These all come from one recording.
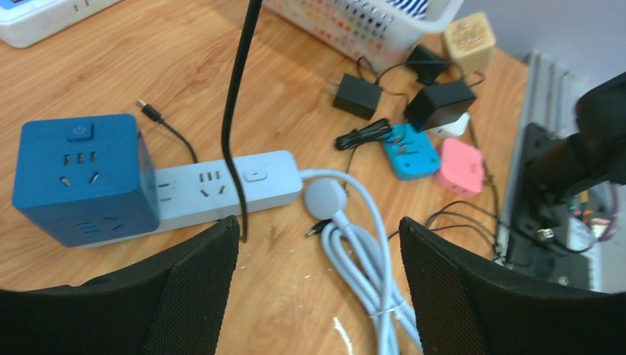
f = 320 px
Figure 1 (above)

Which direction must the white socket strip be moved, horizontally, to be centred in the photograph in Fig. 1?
right
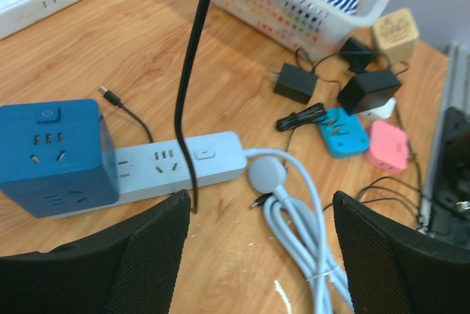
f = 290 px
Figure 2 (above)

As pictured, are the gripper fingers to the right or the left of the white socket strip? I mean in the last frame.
right
